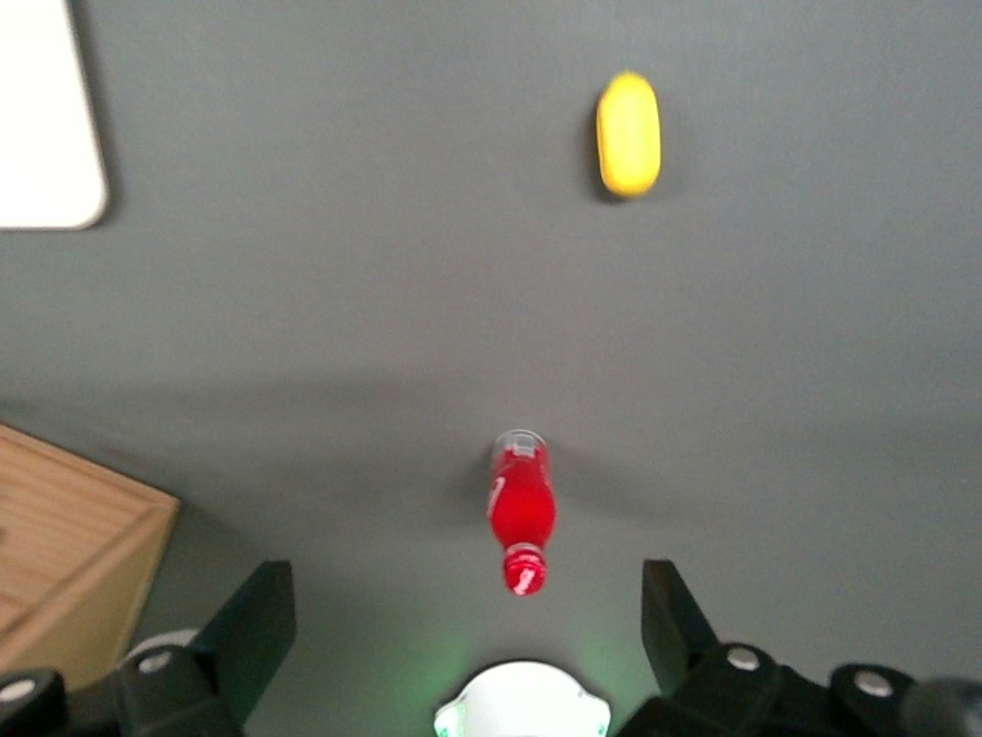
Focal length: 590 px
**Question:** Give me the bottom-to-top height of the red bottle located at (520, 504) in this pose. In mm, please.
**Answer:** It's 196 millimeters tall.

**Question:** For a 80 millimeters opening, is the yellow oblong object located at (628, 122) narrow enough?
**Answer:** Yes.

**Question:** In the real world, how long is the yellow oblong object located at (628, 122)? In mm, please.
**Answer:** I'd put the yellow oblong object located at (628, 122) at 89 millimeters.

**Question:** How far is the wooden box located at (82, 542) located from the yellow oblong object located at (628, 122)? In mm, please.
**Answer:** About 530 millimeters, straight-line.

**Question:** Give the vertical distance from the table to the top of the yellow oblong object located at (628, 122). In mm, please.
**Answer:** Its top is 44 millimeters up.

